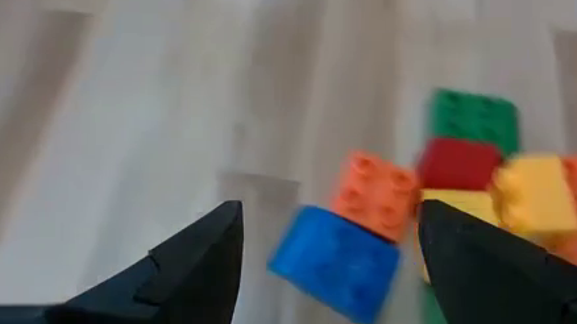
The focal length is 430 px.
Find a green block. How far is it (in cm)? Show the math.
Pixel: (473, 116)
Edge pixels: (430, 106), (518, 131)
Size in the image = √((518 - 430)² + (131 - 106)²) = 91 px
Actual size ≈ 4.1 cm
Depth = focal length · actual size / size in the image = 430 · 4.1 / 91 = 19.4 cm
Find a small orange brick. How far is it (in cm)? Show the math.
Pixel: (373, 202)
Edge pixels: (340, 180), (411, 210)
Size in the image = √((411 - 340)² + (210 - 180)²) = 77 px
Actual size ≈ 3.4 cm
Depth = focal length · actual size / size in the image = 430 · 3.4 / 77 = 19.0 cm
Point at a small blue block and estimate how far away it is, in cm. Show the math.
Pixel: (337, 262)
Edge pixels: (286, 235), (387, 291)
Size in the image = √((387 - 286)² + (291 - 235)²) = 115 px
Actual size ≈ 4.7 cm
Depth = focal length · actual size / size in the image = 430 · 4.7 / 115 = 17.6 cm
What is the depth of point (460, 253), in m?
0.085
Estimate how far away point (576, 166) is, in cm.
19.0
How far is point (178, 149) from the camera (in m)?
0.211
